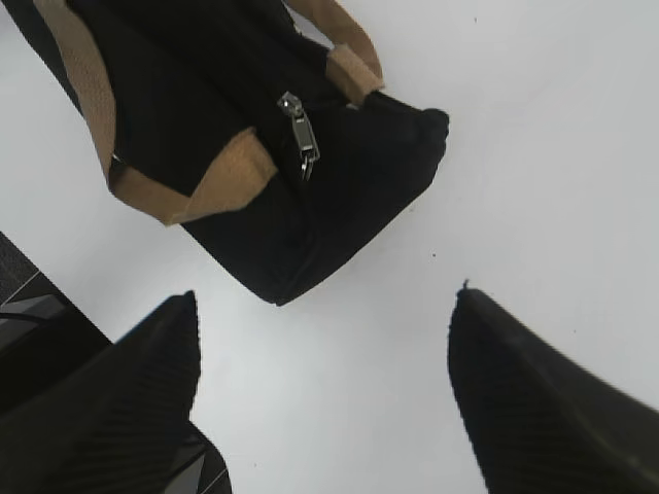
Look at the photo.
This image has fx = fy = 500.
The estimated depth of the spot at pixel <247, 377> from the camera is 39.6 cm.
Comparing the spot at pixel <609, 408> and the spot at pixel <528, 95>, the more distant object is the spot at pixel <528, 95>.
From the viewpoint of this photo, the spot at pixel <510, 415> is 9.0 cm away.
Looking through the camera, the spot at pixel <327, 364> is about 39.6 cm away.
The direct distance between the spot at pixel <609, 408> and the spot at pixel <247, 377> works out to 35.1 cm.
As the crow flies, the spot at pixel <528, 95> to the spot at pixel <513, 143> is 4.1 cm.
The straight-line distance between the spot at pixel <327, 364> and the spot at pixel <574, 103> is 28.4 cm.
